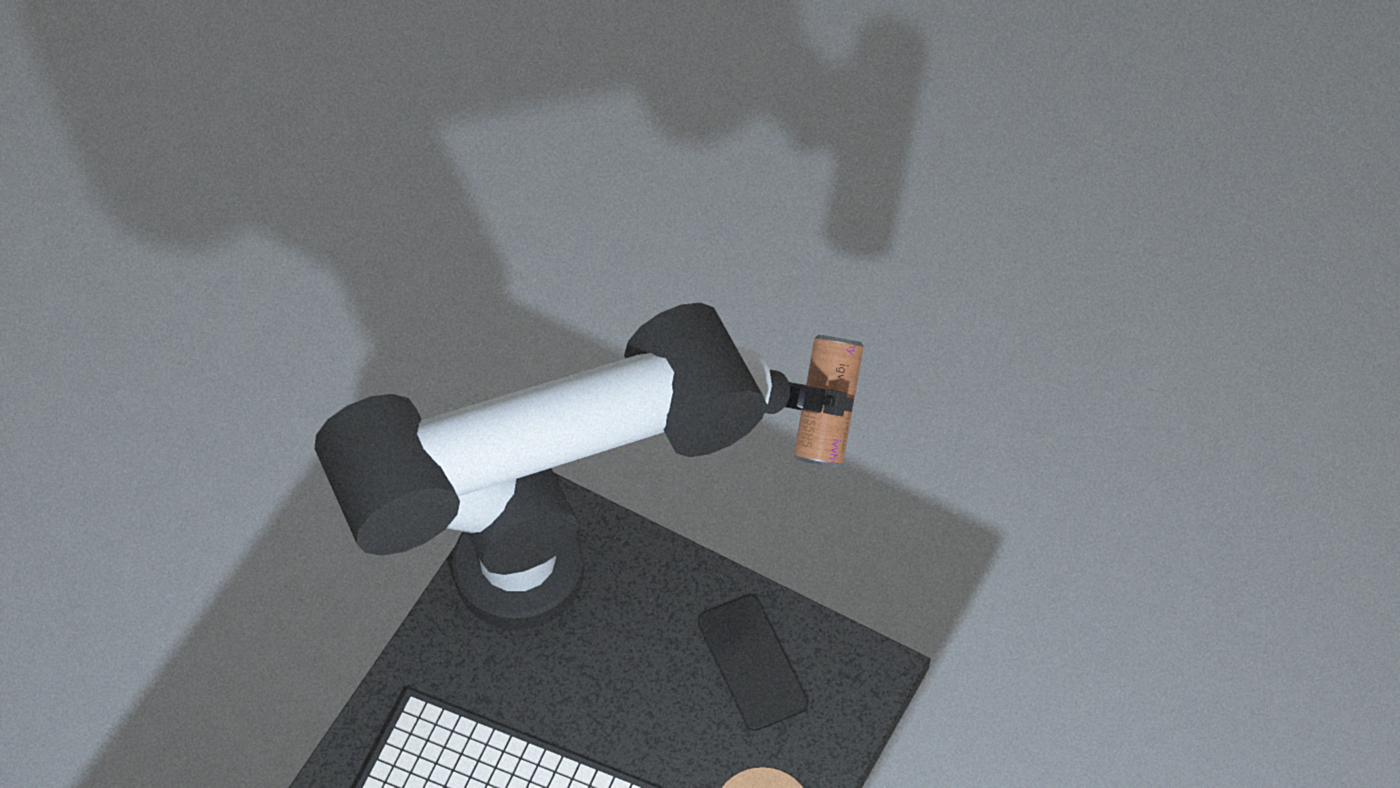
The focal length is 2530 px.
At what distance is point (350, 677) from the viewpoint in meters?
3.29

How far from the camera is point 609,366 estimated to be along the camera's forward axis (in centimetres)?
245.5

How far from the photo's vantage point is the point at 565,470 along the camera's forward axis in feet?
11.32

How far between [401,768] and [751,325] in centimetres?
119.7

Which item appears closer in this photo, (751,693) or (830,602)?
(751,693)

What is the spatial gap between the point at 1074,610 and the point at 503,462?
1184 mm

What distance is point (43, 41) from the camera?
3.85m

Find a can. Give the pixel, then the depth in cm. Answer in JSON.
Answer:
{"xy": [833, 375], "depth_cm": 263.0}

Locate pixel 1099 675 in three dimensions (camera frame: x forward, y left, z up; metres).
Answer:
(3.286, -0.519, -0.366)

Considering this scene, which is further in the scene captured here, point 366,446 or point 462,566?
point 462,566

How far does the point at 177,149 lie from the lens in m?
3.74

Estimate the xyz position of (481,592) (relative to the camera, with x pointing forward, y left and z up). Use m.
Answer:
(2.614, 0.226, -0.205)

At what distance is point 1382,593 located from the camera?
131.71 inches

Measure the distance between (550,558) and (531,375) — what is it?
3.306 ft

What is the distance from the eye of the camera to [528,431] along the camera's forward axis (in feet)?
7.86

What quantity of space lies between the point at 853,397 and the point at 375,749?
611mm

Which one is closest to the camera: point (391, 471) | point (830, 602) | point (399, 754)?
point (391, 471)

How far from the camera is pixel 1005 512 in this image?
3.41 metres
